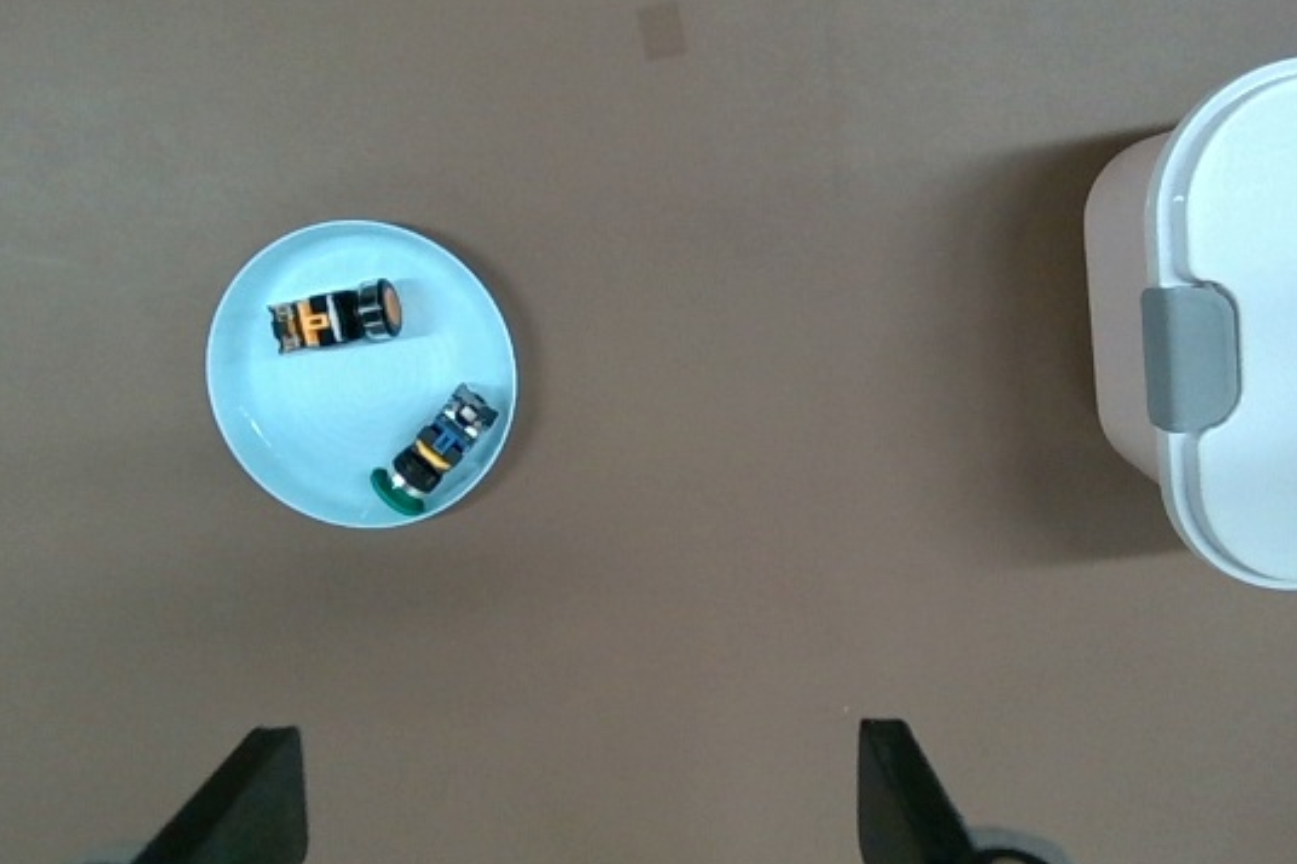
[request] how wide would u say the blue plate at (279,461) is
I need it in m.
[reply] It's about 0.191 meters across.
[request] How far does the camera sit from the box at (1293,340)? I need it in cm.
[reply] Roughly 40.3 centimeters.
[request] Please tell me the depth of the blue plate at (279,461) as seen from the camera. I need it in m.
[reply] Estimated at 0.584 meters.
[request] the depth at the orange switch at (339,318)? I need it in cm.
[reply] The orange switch at (339,318) sits about 52.6 centimeters away.
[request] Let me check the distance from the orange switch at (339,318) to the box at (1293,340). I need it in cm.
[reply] Straight line: 46.9 centimeters.
